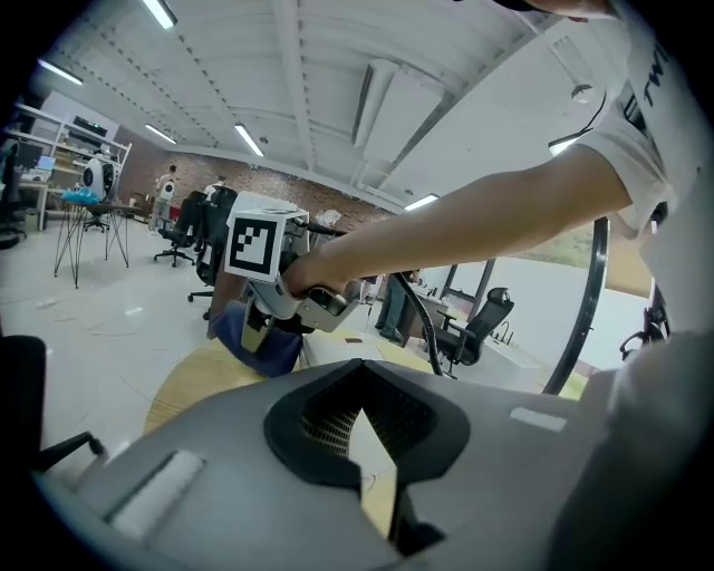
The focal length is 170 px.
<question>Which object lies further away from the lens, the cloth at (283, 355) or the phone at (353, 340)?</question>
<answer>The phone.</answer>
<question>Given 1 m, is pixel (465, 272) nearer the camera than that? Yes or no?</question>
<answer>No.</answer>
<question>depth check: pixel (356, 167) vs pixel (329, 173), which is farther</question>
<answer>Pixel (329, 173).</answer>
